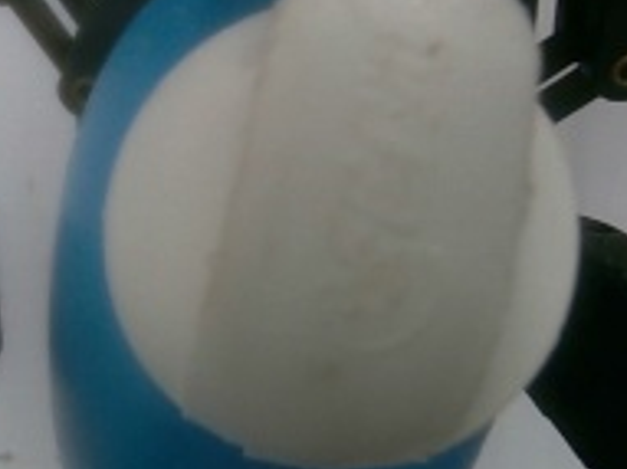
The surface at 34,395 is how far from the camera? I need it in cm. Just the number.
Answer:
27.7
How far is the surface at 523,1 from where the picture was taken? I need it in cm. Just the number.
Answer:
8.8
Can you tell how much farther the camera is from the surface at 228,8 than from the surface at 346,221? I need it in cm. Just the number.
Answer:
3.5
